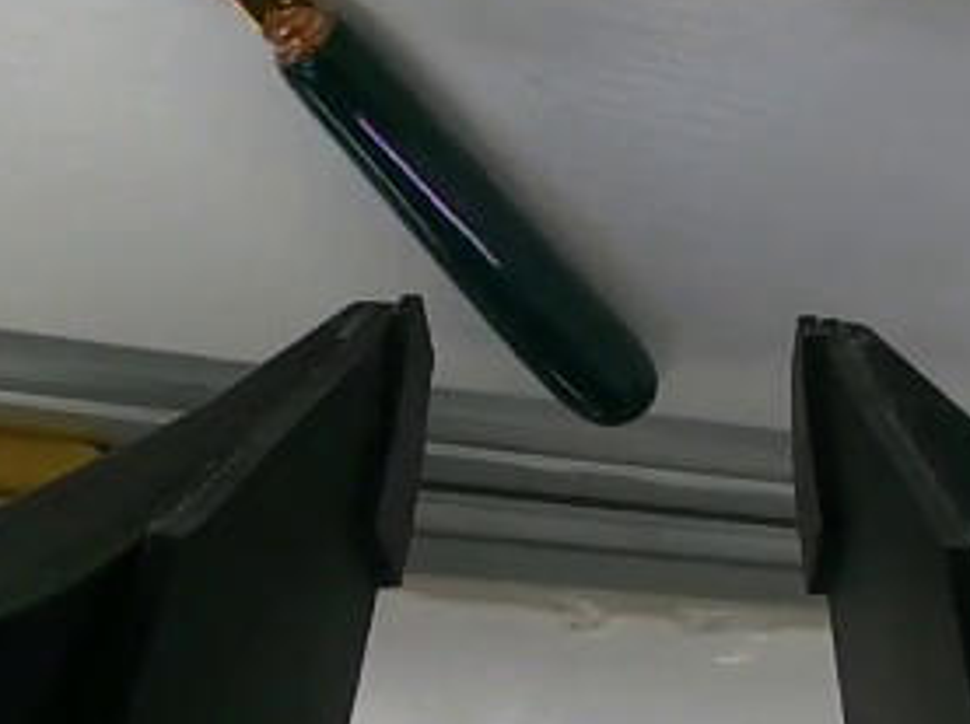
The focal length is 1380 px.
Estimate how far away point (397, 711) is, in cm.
27.0
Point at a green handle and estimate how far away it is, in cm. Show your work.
Position in the image: (572, 341)
Endpoints: (437, 261), (510, 196)
Apparent size = √((510 - 437)² + (261 - 196)²) = 98 px
True size ≈ 1.3 cm
Distance from the camera = focal length · true size / apparent size = 1380 · 1.3 / 98 = 18.3 cm
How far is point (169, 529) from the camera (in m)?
0.09
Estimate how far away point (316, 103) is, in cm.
17.1
